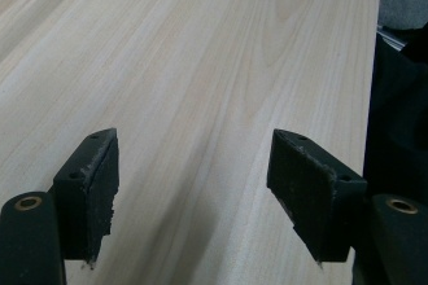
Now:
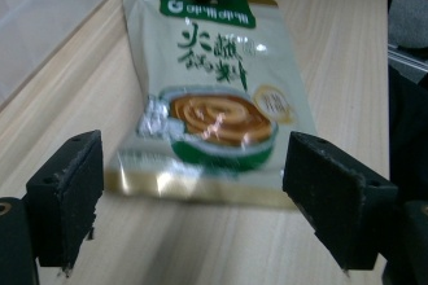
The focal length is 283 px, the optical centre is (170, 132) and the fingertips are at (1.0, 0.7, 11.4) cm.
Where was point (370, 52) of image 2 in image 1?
[362, 3]
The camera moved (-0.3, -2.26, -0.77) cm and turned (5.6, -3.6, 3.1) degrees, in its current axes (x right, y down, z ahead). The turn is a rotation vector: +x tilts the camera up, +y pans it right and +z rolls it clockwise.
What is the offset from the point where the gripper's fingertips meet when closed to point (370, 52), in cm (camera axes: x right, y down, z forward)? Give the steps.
In image 1: (362, 3)
Lens distortion: small
With the camera's turn undone = (362, 3) rotated by (-5.6, 3.6, -3.1) degrees = (374, 20)
Shift in y = 20 − 52 = -32 px
Pixels from centre = 20 − 132 = -112 px
Depth = (focal length × move down − pixels from centre × move ahead) / shift = (283 × (-2.26) − (-112) × (-0.77)) / (-32) = (-639.58 − 86.24) / (-32) = -725.82 / (-32) = 22.7 cm
Right of the camera ≈ 16.3 cm
Down from the camera ≈ -6.5 cm
Offset = (right, down, depth) − fingertips = (16.3, -6.5, 22.7) − (1.0, 0.7, 11.4) = (15.3, -7.2, 11.3) cm
Between the fingers? no
